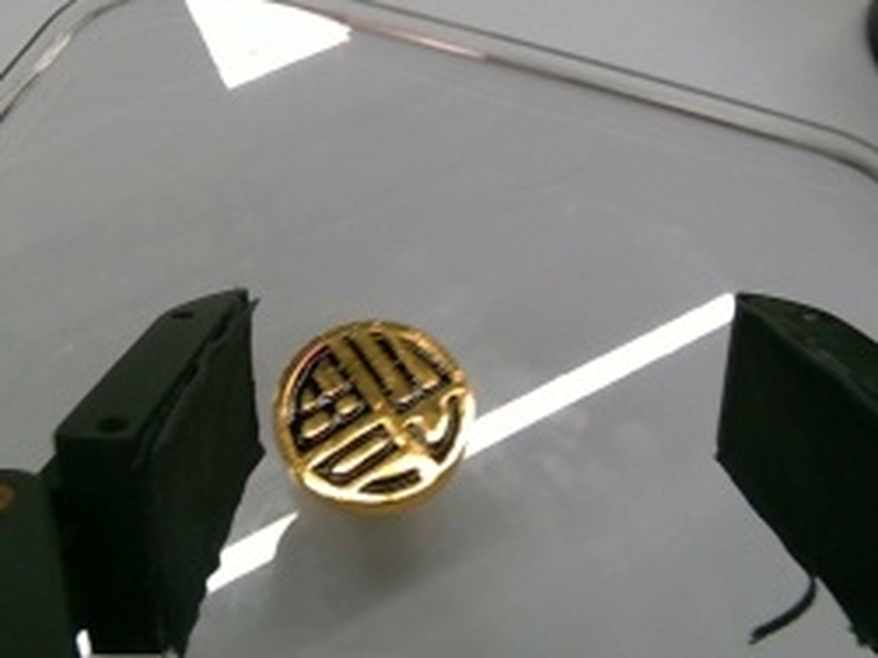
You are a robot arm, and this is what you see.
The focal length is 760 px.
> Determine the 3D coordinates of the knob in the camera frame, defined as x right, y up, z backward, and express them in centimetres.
(-0.8, -2.0, -13.5)
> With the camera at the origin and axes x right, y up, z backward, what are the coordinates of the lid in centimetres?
(3.5, 3.5, -19.9)
